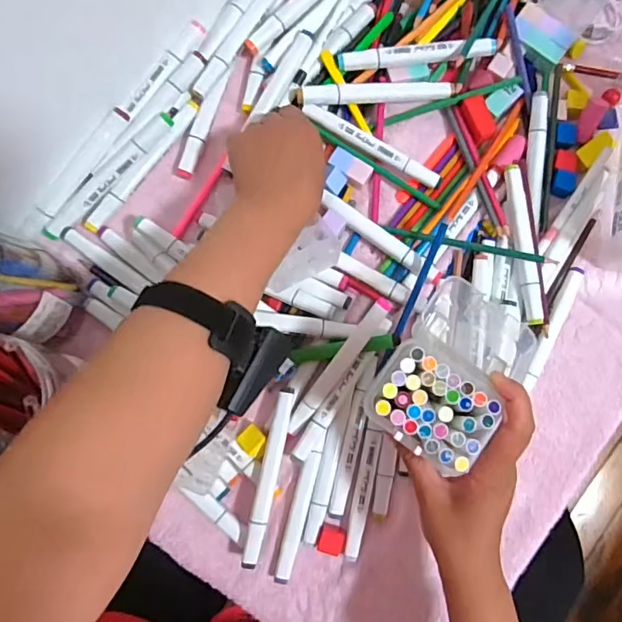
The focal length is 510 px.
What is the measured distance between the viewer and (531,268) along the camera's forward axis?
18.13 inches

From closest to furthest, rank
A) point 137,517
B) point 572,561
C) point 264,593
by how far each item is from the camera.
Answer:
point 137,517 → point 264,593 → point 572,561

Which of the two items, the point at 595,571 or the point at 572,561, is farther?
the point at 595,571

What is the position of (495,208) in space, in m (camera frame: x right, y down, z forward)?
(0.181, -0.100, 0.476)

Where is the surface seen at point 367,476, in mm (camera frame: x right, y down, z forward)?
(55, 149, 460)

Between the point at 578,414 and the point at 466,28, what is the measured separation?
0.40 meters

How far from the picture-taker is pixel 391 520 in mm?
461

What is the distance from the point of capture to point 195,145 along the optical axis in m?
0.51

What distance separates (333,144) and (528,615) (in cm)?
54.0

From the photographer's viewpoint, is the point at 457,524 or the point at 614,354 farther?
the point at 614,354

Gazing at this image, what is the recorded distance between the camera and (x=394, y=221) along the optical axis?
496 mm

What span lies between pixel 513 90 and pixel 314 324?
0.31 metres

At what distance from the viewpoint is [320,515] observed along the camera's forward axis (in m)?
0.46

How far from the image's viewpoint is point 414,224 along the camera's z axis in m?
0.49

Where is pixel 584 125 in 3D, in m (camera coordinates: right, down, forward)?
(0.276, -0.186, 0.483)

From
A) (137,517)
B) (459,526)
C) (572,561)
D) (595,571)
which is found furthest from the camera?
(595,571)

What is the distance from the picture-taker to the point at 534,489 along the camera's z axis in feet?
1.52

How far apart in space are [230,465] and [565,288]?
357mm

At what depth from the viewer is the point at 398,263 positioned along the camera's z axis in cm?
48.7

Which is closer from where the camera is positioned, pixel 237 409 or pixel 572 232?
pixel 237 409

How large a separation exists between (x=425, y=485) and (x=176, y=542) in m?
0.24

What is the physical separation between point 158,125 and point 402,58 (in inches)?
9.38

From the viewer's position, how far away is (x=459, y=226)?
19.07 inches
